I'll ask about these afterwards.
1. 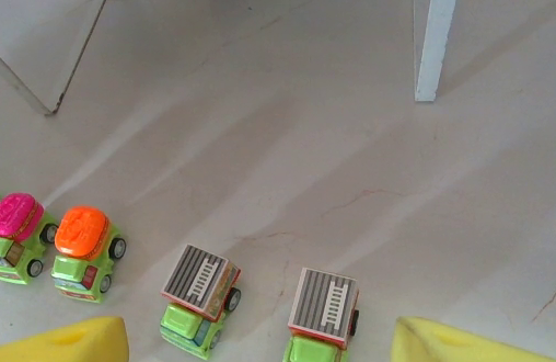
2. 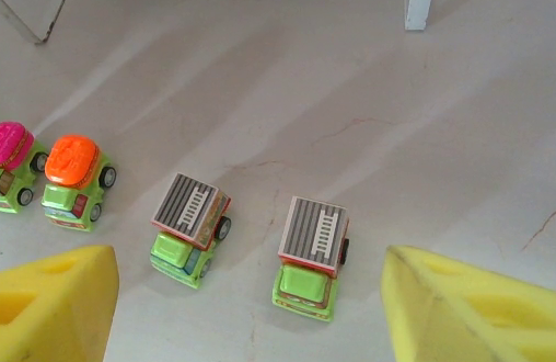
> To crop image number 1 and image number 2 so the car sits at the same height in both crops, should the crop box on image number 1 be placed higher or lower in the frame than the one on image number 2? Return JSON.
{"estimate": "lower"}
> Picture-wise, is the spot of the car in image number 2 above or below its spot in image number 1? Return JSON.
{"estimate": "above"}
